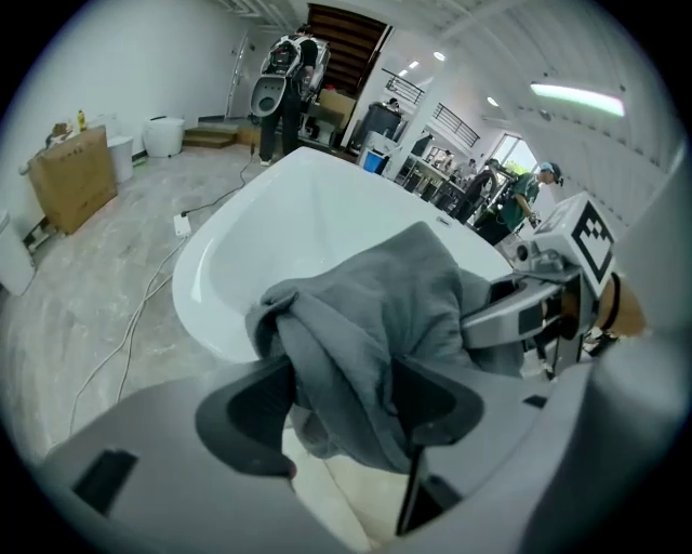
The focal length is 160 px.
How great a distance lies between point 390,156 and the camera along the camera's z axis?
186.7cm

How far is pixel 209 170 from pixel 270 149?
764mm

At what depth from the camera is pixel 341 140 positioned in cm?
221.4

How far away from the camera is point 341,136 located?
7.143 feet

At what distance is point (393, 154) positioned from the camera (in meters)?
1.844

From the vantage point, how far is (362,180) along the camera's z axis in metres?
0.579

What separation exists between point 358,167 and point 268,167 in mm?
1655

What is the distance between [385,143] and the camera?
175.0cm

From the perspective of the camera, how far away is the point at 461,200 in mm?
2413

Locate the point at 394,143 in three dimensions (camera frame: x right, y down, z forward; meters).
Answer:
(0.664, -1.756, 1.739)

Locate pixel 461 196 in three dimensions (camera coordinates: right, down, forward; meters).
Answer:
(2.134, -1.458, 2.404)

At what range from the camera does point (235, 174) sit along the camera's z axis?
129.9 cm

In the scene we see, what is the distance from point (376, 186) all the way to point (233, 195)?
1.166 m
